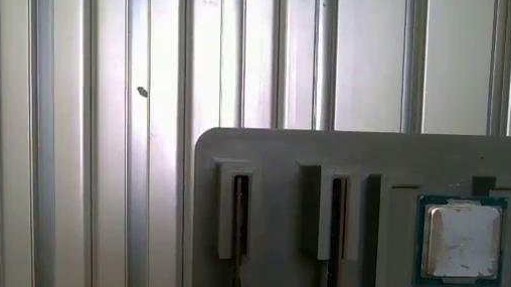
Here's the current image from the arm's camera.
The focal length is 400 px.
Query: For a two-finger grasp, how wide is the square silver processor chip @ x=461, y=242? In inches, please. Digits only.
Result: 1.3
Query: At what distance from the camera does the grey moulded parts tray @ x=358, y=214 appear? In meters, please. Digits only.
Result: 0.151
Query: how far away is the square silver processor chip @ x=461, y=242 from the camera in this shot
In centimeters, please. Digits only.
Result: 15.8
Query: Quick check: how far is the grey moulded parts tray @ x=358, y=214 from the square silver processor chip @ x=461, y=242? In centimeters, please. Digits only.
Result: 4.6
